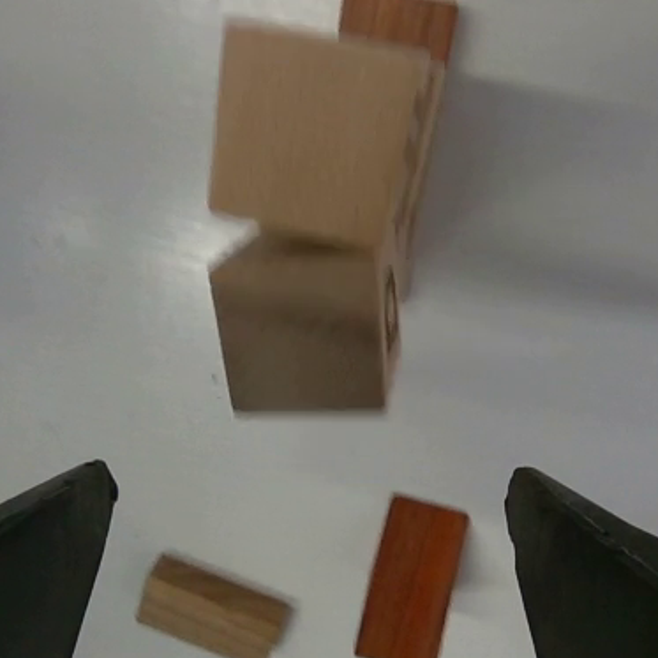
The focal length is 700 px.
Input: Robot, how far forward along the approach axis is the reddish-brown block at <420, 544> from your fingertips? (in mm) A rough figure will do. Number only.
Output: 40
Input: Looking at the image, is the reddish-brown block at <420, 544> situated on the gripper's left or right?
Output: right
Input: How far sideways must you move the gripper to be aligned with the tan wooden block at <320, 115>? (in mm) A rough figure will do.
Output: 3 right
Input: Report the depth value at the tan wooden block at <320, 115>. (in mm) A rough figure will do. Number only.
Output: 106
